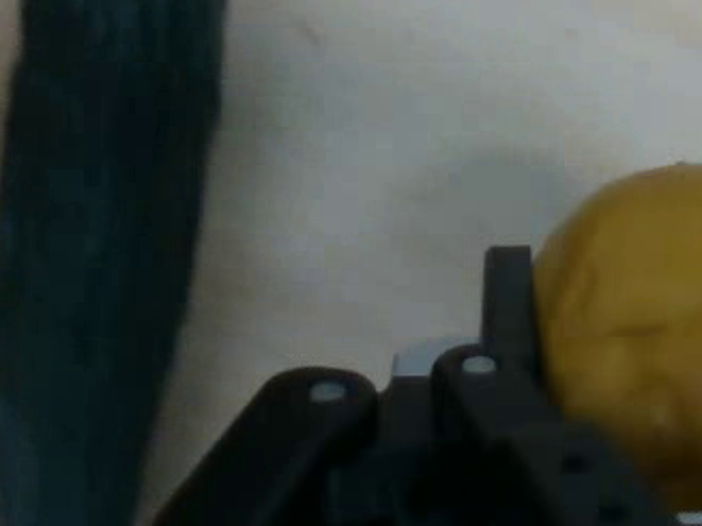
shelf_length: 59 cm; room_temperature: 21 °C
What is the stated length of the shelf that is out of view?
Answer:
The stated length of the shelf is 59 cm.
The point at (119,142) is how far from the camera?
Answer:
Maybe 21.7 centimeters.
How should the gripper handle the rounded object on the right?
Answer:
Grasp it gently around its sides.
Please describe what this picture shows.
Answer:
The picture shows a dark gripper beside a rounded yellow-brown object on a pale surface, with a dark band running along the left side.
